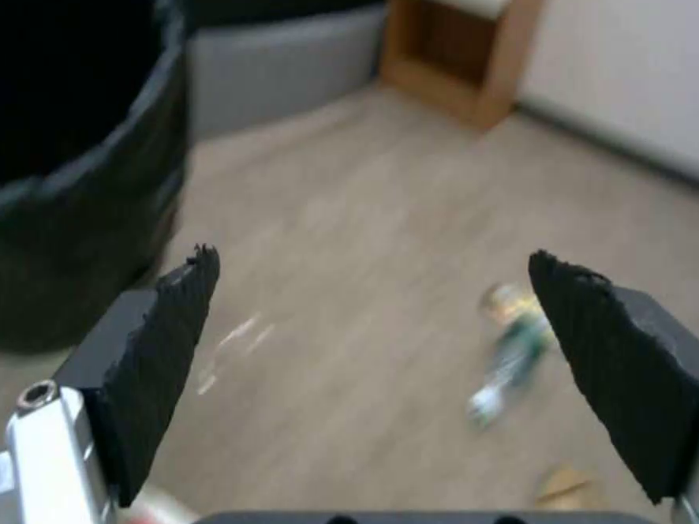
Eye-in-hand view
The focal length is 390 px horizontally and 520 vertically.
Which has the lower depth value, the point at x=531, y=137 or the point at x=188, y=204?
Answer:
The point at x=188, y=204
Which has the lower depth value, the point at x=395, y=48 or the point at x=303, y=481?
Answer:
The point at x=303, y=481
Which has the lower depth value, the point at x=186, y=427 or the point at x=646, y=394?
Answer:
The point at x=646, y=394
